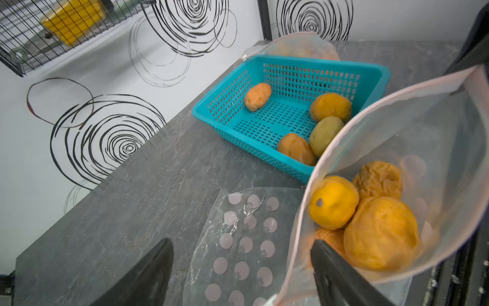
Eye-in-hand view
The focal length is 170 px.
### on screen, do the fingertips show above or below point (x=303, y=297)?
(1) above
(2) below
(1) above

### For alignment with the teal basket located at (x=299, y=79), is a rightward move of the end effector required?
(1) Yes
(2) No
(1) Yes

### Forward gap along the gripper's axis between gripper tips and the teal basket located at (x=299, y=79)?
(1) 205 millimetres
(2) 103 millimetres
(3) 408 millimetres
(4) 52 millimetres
(3) 408 millimetres

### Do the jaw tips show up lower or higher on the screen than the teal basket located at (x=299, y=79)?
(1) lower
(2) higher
(1) lower

